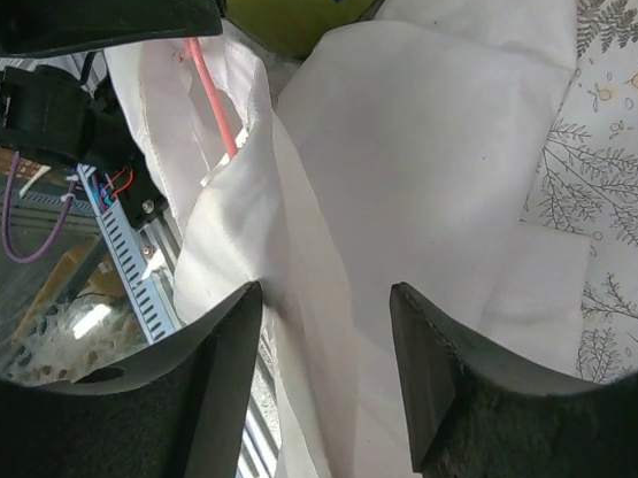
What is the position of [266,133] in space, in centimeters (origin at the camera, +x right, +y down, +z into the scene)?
(-1.8, -3.5, 15.0)

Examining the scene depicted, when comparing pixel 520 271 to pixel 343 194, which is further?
pixel 343 194

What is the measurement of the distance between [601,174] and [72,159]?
473 mm

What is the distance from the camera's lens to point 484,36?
1.188 ft

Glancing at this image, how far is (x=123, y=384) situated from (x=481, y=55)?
0.352 meters

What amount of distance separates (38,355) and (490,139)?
1.931 feet

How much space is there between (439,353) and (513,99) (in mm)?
299

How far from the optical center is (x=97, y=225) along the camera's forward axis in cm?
55.4

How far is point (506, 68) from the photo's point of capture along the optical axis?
1.079 feet

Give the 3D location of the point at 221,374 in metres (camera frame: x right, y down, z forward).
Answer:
(-0.020, 0.028, 0.094)

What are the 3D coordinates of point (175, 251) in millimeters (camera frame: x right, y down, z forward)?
(-157, 13, 495)

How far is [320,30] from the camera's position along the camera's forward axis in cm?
38.2

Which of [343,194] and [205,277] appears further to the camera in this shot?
[343,194]

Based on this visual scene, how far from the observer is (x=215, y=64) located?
0.606 feet

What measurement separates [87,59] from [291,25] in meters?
0.316

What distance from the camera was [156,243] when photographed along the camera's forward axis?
0.507 m

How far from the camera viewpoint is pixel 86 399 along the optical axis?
45mm

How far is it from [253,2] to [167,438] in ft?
1.051

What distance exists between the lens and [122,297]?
523 millimetres

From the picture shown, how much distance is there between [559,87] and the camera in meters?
0.328

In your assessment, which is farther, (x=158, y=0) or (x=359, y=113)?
(x=359, y=113)

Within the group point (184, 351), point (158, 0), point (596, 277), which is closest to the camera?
point (184, 351)

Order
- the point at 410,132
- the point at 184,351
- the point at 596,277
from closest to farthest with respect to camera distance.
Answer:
the point at 184,351 → the point at 596,277 → the point at 410,132
